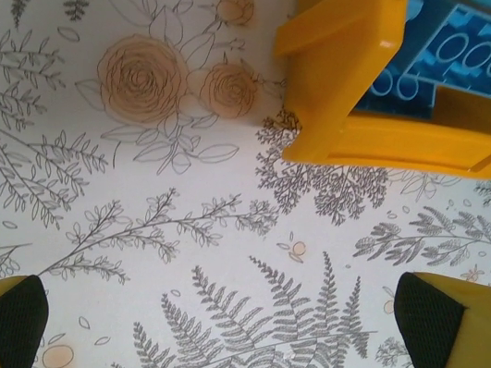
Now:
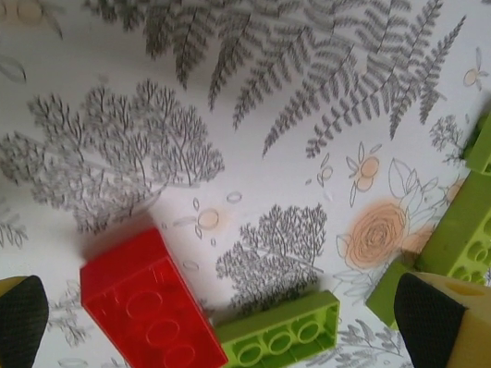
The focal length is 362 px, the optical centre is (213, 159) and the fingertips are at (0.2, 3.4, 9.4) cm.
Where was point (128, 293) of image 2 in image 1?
out of view
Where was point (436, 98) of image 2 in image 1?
[367, 335]
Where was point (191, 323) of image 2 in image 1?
out of view
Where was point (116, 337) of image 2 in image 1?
out of view
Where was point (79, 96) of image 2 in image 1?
out of view
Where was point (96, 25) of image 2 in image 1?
out of view
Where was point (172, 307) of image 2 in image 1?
out of view
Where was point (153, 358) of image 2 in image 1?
out of view
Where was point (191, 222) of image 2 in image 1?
out of view
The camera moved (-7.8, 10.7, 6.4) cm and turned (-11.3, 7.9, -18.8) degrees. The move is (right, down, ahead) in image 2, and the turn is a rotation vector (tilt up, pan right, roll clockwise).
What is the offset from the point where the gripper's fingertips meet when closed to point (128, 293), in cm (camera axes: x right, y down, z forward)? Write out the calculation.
In image 1: out of view, so can't triangulate
Depth ≈ 12.0 cm
Right of the camera = (x − centre x) × depth / focal length = (128 − 213) × 12.0 / 362 = -2.8 cm
Down from the camera = (y − centre y) × depth / focal length = (293 − 159) × 12.0 / 362 = 4.4 cm
From the fingertips = (right, down, depth) − fingertips = (-2.8, 4.4, 12.0) − (0.2, 3.4, 9.4) = (-3.0, 1.0, 2.6) cm
If I closed now, would that point be between the fingertips? no
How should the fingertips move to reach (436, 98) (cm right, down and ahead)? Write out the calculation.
In image 1: (367, 335)
Lens distortion: small
Without the rotation = (367, 335) rotated by (11.3, -7.9, 18.8) degrees = (256, 277)
Parallax in x = 256 − 436 = -180 px
Pixels from centre = 256 − 213 = 43 px
Depth = (focal length × move right − pixels from centre × move ahead) / parallax = (362 × (-7.8) − 43 × 6.4) / (-180) = (-2823.6 − 275.2) / (-180) = -3098.8 / (-180) = 17.2 cm
Right of the camera ≈ 10.8 cm
Down from the camera ≈ -2.9 cm
From the fingertips = (right, down, depth) − fingertips = (10.8, -2.9, 17.2) − (0.2, 3.4, 9.4) = (10.6, -6.3, 7.8) cm
If I closed now, would that point be between the fingertips? no
